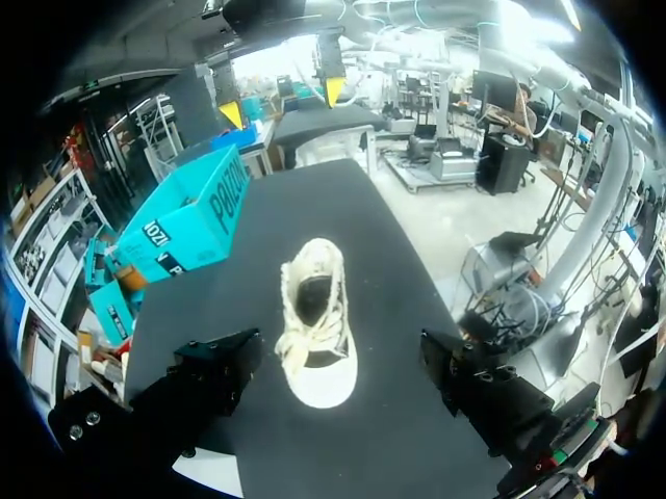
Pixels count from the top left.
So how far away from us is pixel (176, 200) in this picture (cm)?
61cm
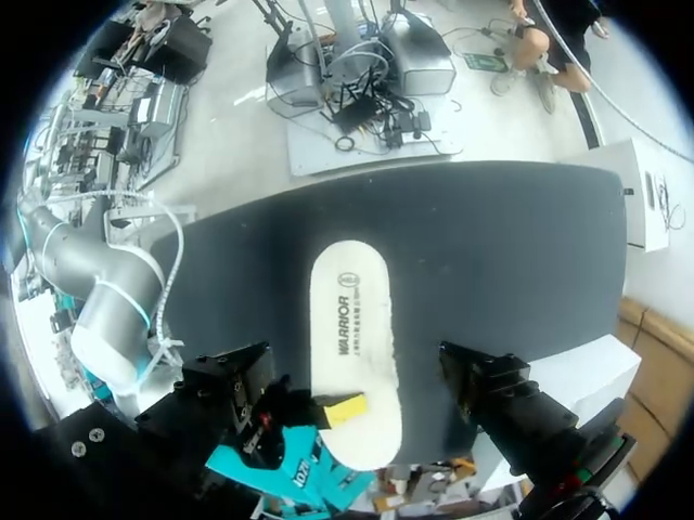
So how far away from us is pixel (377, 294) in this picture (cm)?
18cm
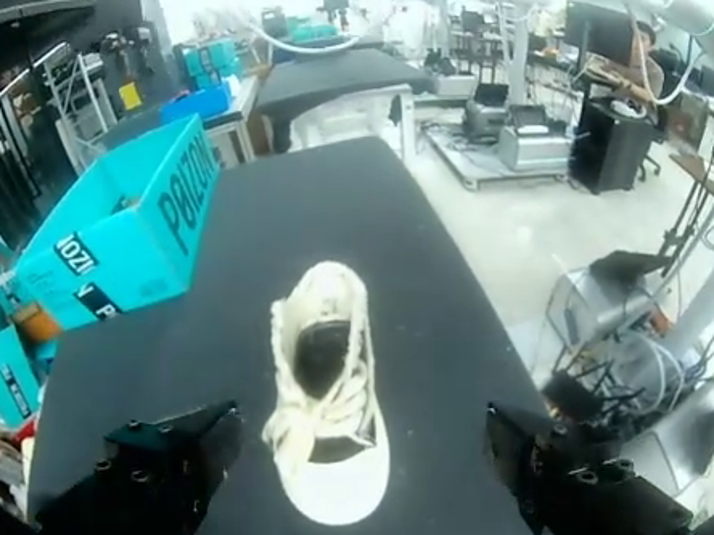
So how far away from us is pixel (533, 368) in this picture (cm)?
97cm
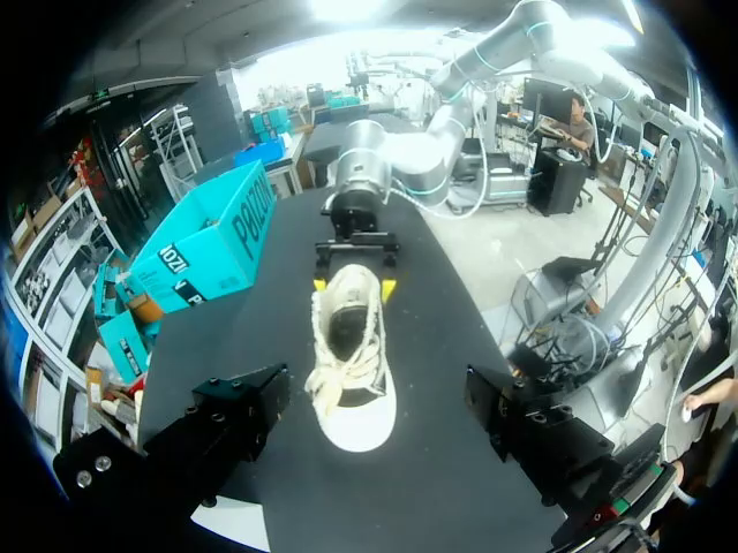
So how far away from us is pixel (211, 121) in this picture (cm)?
115cm
